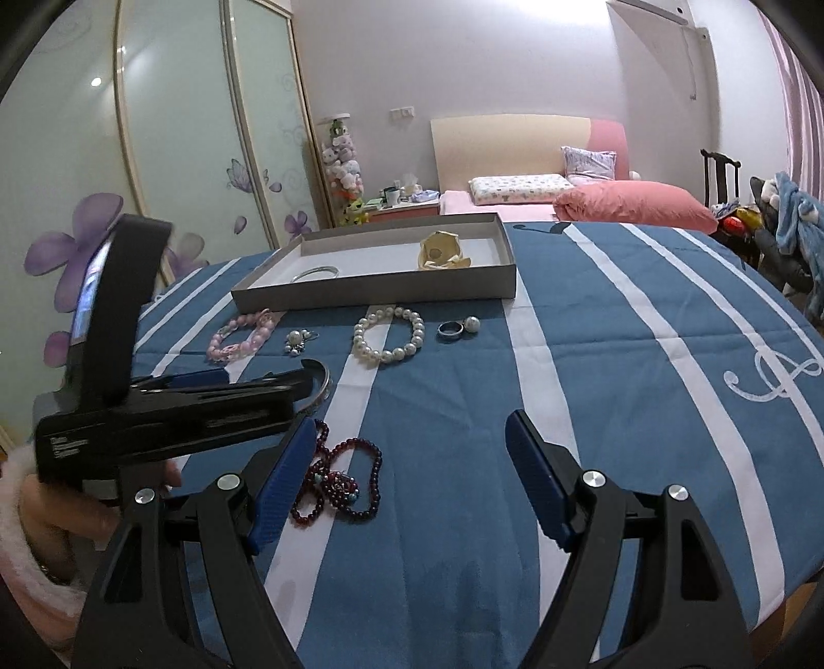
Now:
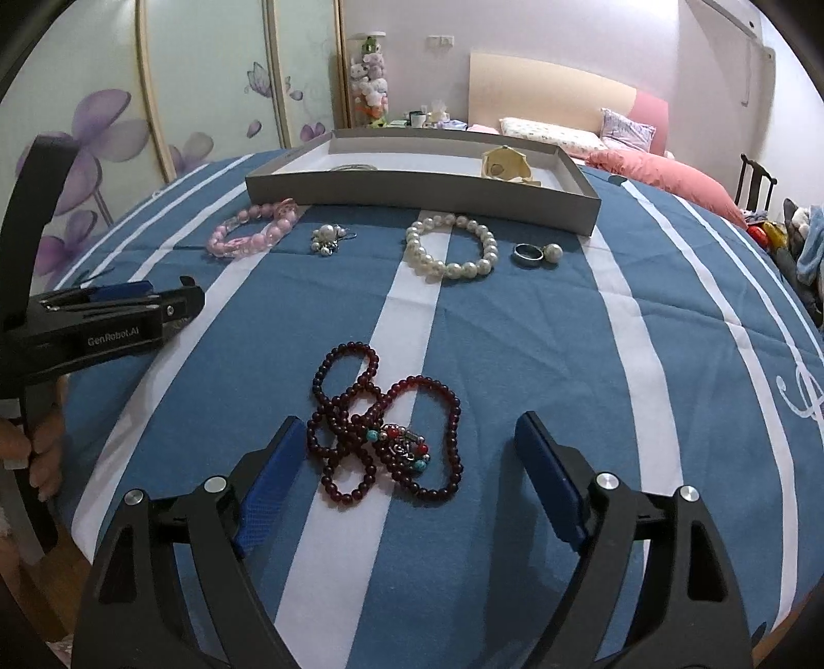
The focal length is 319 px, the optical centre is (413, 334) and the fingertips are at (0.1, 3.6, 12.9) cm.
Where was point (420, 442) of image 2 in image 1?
[352, 481]
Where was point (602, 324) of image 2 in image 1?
[510, 377]
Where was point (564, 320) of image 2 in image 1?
[475, 380]
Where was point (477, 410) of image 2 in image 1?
[394, 459]
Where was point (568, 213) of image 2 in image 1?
[488, 284]
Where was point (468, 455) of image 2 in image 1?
[387, 489]
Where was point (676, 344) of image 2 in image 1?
[589, 377]
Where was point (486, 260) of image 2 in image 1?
[412, 344]
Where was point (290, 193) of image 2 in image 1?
[267, 303]
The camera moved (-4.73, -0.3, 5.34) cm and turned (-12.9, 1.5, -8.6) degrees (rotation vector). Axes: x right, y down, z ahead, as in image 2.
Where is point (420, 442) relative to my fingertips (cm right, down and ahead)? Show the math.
In image 1: (352, 481)
Lens distortion: too large to triangulate
Depth ≈ 11.0 cm
Right of the camera ≈ 0.3 cm
Down from the camera ≈ 3.9 cm
From the fingertips = (right, down, depth) - fingertips = (0.3, 3.9, 11.0) - (0.1, 3.6, 12.9) = (0.2, 0.3, -1.9) cm
Between the fingers? yes
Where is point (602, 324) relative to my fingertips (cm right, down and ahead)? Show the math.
In image 1: (510, 377)
Lens distortion: too large to triangulate
Depth ≈ 15.4 cm
Right of the camera ≈ 10.5 cm
Down from the camera ≈ -0.5 cm
From the fingertips = (right, down, depth) - fingertips = (10.5, -0.5, 15.4) - (0.1, 3.6, 12.9) = (10.4, -4.1, 2.5) cm
Between the fingers? no
